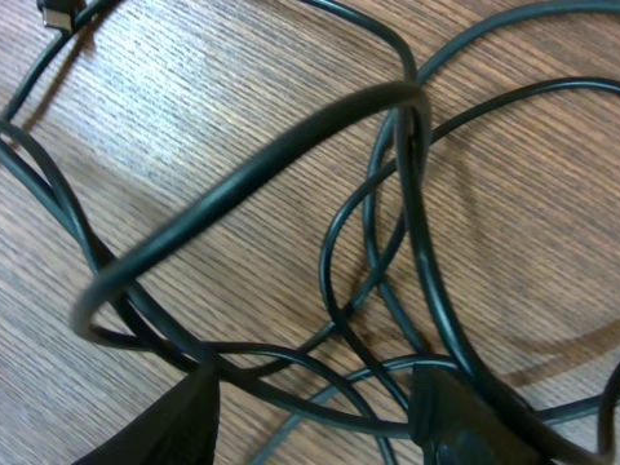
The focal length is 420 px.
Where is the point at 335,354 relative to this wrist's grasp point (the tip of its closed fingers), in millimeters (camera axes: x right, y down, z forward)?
(6, 4, 38)

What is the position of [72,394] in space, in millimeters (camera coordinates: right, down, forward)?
(-80, 55, 143)

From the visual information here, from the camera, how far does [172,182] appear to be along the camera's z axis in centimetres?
14.1

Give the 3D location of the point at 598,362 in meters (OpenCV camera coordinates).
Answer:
(0.087, 0.039, 0.123)

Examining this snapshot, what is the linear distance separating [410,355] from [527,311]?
0.04 metres

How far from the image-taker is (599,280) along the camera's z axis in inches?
4.86

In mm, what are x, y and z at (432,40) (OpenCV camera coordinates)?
(39, -62, 133)

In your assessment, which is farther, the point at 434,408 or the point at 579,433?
the point at 579,433

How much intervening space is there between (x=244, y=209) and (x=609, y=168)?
11.4 cm

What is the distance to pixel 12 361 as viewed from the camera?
0.15 m

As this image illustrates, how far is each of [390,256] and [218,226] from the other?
56 millimetres

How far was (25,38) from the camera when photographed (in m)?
0.15

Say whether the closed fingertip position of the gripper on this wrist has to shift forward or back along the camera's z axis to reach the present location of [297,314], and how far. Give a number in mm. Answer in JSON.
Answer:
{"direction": "forward", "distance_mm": 40}

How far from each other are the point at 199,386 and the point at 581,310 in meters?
0.11

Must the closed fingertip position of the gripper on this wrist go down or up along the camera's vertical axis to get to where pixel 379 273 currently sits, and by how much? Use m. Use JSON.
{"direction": "up", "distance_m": 0.022}

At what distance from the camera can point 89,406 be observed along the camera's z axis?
14.2cm

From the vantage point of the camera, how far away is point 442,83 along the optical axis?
13.2 centimetres

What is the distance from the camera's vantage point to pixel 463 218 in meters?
0.13

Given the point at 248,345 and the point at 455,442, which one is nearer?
the point at 455,442

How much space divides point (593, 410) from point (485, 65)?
4.33 inches

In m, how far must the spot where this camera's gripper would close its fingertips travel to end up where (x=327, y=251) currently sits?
0.04

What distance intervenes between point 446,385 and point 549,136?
90 mm

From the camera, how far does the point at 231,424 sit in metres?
0.14

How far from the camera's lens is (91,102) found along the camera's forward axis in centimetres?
14.6
